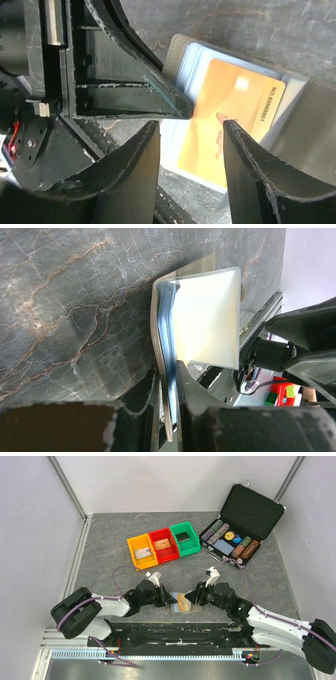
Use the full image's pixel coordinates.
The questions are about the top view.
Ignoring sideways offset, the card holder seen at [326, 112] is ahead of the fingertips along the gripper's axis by 3 cm.
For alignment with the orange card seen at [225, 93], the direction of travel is right.
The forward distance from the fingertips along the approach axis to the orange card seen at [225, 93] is 6 cm.
